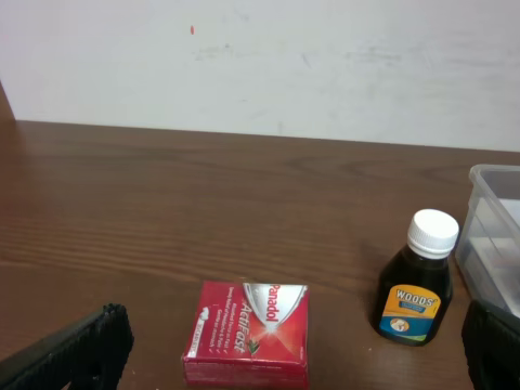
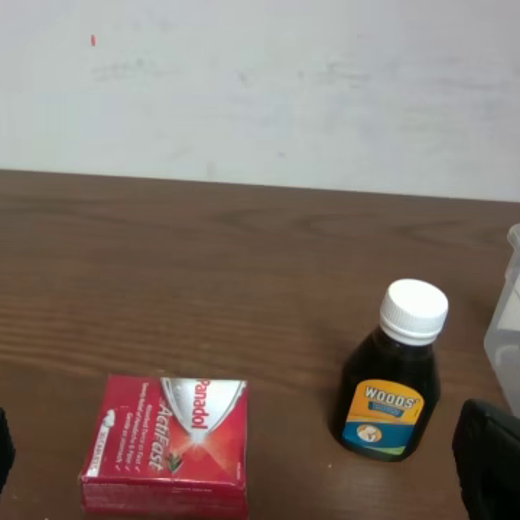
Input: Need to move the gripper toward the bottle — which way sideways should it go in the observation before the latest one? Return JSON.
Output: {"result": "right"}
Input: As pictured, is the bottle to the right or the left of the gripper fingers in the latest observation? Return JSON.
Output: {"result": "right"}
